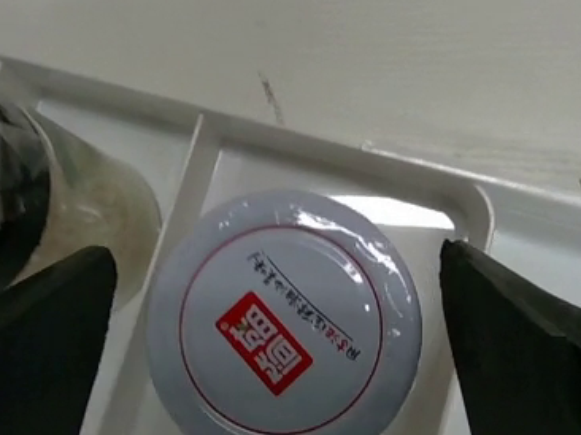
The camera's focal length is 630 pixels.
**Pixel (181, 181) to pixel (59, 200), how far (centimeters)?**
7 cm

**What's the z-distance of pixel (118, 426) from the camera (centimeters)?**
23 cm

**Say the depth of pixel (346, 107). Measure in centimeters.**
24 cm

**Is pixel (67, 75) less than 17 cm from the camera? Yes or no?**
no

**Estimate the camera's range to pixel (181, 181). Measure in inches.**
9 in

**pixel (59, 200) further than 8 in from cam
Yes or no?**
no

